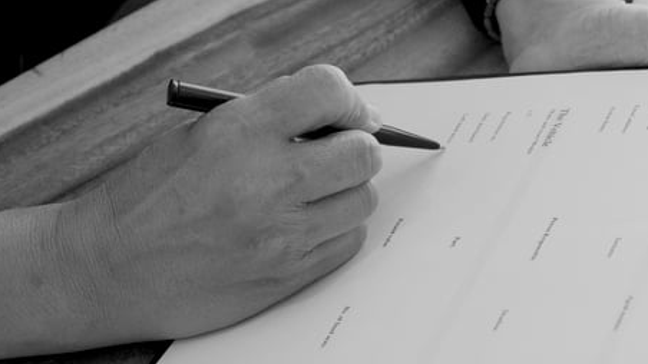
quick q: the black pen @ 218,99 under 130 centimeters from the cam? yes
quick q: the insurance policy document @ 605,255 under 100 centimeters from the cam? yes
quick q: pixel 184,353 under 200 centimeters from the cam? yes
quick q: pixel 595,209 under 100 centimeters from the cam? yes
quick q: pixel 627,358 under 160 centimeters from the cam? yes
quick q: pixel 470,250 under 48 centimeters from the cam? no
